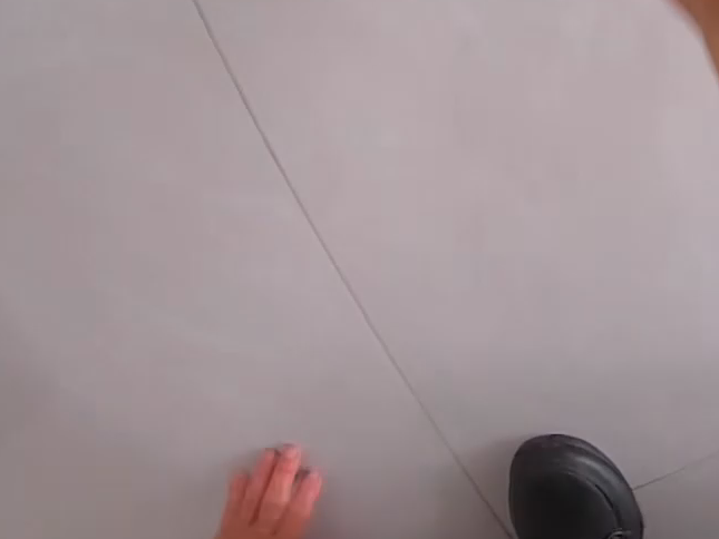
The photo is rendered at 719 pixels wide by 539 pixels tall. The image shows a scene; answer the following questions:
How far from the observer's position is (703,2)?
212 mm

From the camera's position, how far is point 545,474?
442 mm

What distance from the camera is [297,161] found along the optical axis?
424mm

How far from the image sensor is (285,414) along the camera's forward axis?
19.78 inches

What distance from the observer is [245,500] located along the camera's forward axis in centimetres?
49.1

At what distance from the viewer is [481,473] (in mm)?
488

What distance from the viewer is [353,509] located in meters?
0.513

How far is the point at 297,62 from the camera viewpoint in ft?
1.314

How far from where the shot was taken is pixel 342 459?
50.3cm

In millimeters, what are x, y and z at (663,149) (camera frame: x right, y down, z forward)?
(186, -70, 385)
